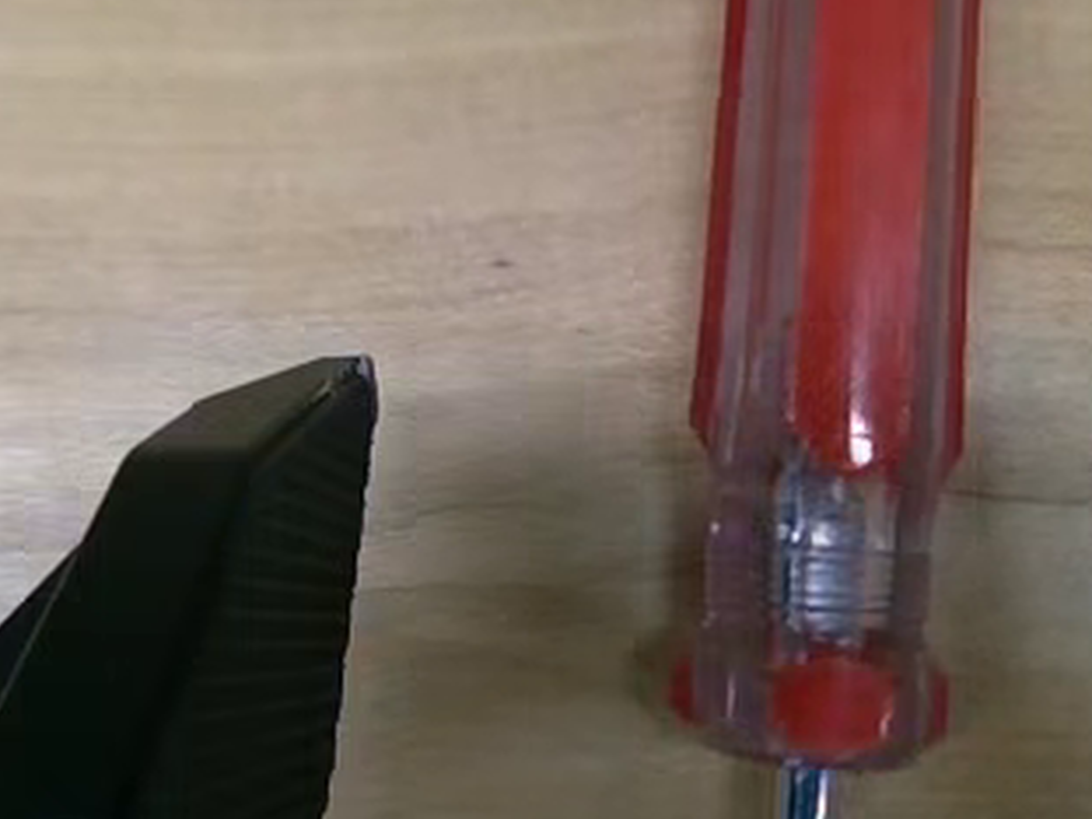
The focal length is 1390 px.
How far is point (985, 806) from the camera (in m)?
0.119
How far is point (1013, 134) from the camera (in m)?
0.133
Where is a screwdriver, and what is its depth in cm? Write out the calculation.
Position in the image: (831, 355)
Endpoints: (693, 422), (962, 435)
Size in the image = sqrt((962 - 693)**2 + (435 - 422)**2) = 269 px
Physical size ~ 2.3 cm
Distance = focal length * physical size / size in the image = 1390 * 2.3 / 269 = 11.9 cm
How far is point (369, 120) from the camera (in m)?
0.134
